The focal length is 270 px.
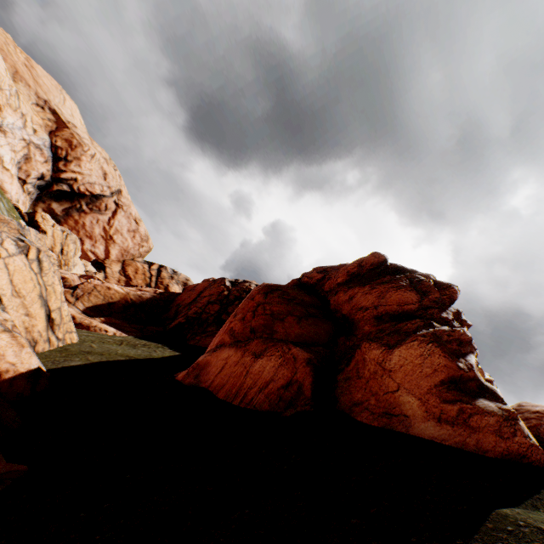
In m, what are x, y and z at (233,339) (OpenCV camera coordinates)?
(-1.84, 3.21, 12.91)

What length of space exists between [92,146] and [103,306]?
3696 cm

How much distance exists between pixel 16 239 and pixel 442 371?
2042 cm

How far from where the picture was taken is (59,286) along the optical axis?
1762cm

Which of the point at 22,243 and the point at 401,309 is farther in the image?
the point at 22,243

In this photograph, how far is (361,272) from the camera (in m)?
12.3

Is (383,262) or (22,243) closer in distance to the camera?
(383,262)

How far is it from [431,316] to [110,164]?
211 feet

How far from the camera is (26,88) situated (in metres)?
43.1

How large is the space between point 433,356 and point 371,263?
18.9 feet

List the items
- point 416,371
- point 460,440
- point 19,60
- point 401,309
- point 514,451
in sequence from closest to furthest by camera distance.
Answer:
point 514,451, point 460,440, point 416,371, point 401,309, point 19,60

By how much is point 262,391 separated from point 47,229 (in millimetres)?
42171

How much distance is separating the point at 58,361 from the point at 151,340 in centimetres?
886

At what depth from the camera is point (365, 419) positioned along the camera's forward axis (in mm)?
7695

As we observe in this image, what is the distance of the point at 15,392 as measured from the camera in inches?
409

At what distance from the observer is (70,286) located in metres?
28.6

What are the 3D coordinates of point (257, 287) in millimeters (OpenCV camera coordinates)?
(-737, 826, 14289)

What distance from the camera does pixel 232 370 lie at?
10.9 metres

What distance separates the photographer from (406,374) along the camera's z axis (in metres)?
7.26

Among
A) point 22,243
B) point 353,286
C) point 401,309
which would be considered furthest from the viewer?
point 22,243

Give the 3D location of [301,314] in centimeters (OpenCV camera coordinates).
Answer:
(135, 193, 1248)

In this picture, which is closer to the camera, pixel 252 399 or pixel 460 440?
pixel 460 440

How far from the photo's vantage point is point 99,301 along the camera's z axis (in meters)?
27.9
